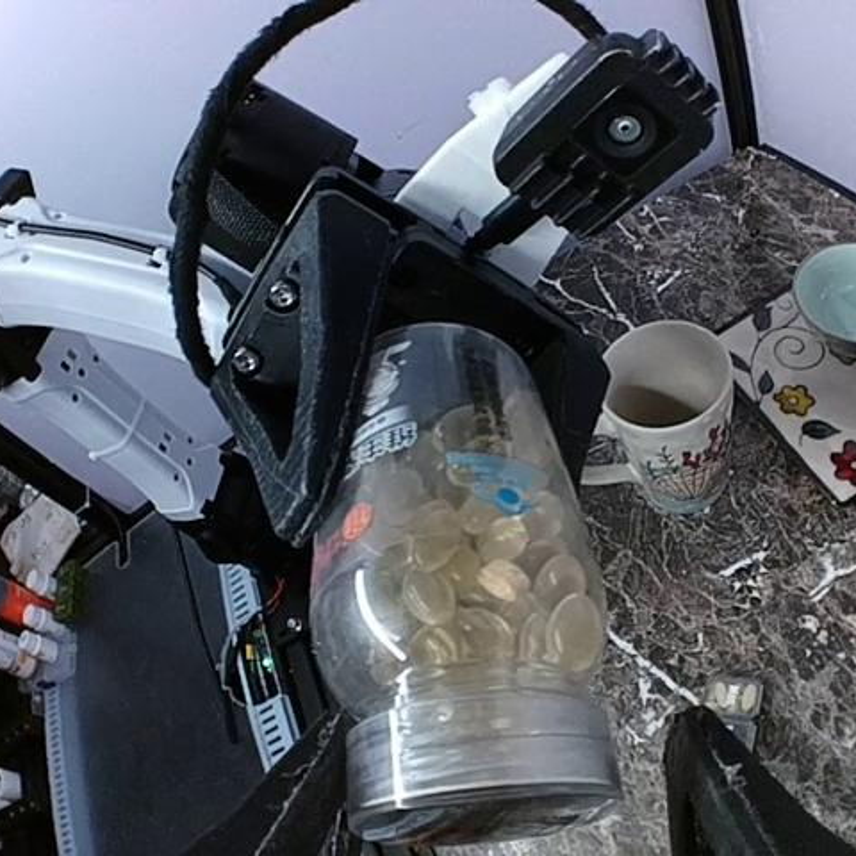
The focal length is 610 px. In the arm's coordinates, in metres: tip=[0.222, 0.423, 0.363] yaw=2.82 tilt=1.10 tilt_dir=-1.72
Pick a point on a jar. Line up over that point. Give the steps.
Jar: at (457, 601)
Going straight down, the gripper lands at: (516, 739)
Error right in the image ≈ 0.001 m
Error up in the image ≈ 0.015 m
Image right, in the arm's axes = (cos(yaw), sin(yaw)) = (cos(2.82), sin(2.82)) = (-0.949, 0.316)
Image up, in the arm's axes = (-sin(yaw), cos(yaw)) = (-0.316, -0.949)
Move = error right × image right + error up × image up = 0.001 × (-0.949, 0.316) + 0.015 × (-0.316, -0.949) = (-0.006, -0.014) m
New position = tip + move = (0.222, 0.423) + (-0.006, -0.014) = (0.216, 0.409) m
Distance to move = √((-0.006)² + (-0.014)²) = 0.015 m
Lined up already (within 0.02 m)? 0.015 < 0.02, so yes
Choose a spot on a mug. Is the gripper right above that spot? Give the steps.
Mug: at (687, 477)
Going straight down, the gripper lands at: (516, 739)
Error right in the image ≈ 0.034 m
Error up in the image ≈ 0.206 m
Image right, in the arm's axes = (cos(yaw), sin(yaw)) = (cos(2.82), sin(2.82)) = (-0.949, 0.316)
Image up, in the arm's axes = (-sin(yaw), cos(yaw)) = (-0.316, -0.949)
Move = error right × image right + error up × image up = 0.034 × (-0.949, 0.316) + 0.206 × (-0.316, -0.949) = (-0.097, -0.185) m
New position = tip + move = (0.222, 0.423) + (-0.097, -0.185) = (0.125, 0.238) m
Distance to move = √((-0.097)² + (-0.185)²) = 0.209 m
Lined up (within 0.02 m)? 0.209 ≥ 0.02, so no
